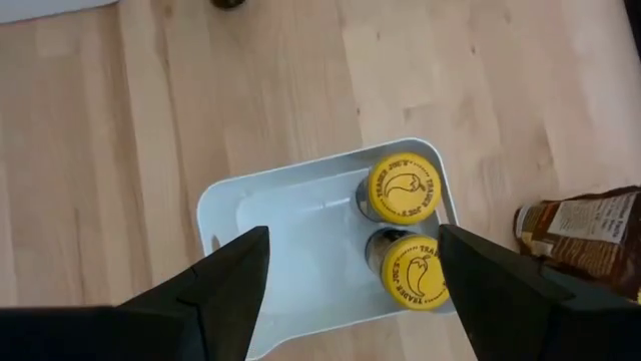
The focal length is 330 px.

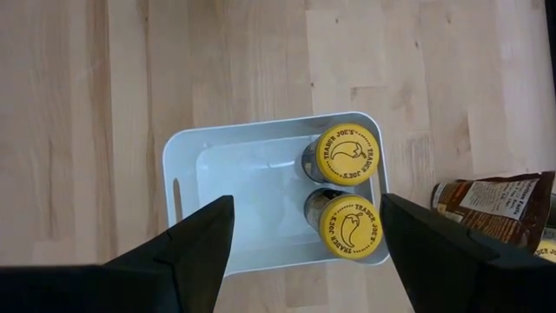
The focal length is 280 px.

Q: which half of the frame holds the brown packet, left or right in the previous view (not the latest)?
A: right
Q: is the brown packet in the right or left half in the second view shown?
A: right
